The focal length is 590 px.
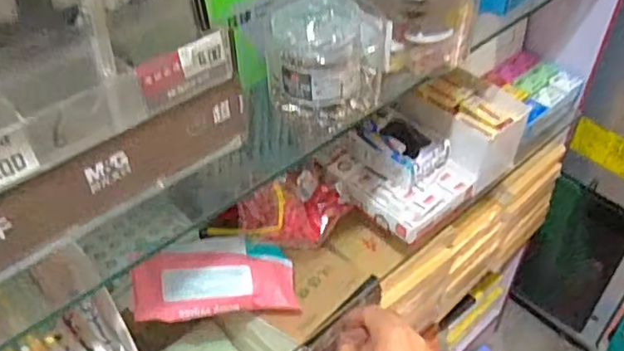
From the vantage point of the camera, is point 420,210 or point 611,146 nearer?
point 420,210

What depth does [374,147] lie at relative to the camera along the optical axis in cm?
74.7

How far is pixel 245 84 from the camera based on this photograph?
511 millimetres

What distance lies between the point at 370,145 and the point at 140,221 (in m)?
0.296

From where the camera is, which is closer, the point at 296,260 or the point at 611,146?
the point at 296,260

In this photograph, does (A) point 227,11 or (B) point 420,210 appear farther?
(B) point 420,210

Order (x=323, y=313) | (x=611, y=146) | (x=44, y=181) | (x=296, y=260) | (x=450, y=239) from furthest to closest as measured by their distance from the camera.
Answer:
(x=611, y=146)
(x=450, y=239)
(x=296, y=260)
(x=323, y=313)
(x=44, y=181)

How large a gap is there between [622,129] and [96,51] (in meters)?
0.887

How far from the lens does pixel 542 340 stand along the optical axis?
1341 mm

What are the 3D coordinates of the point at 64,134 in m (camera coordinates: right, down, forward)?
(-0.147, -0.024, 0.356)

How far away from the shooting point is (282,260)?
686mm

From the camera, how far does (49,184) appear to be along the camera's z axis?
1.211 ft

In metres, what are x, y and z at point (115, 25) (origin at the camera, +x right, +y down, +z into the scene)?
(-0.132, -0.101, 0.406)

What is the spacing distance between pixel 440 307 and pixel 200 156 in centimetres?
59.1

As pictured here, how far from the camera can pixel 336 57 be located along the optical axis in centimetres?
47.0

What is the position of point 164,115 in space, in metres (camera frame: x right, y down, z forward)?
(-0.101, -0.041, 0.408)

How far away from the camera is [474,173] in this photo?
0.761 meters

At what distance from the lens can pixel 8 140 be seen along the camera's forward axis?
33.6cm

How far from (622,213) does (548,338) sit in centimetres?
42.0

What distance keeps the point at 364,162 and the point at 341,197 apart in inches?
2.56

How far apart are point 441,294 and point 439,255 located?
0.085 metres

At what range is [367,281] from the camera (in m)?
0.713

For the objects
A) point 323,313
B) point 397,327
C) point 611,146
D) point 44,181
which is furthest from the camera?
point 611,146
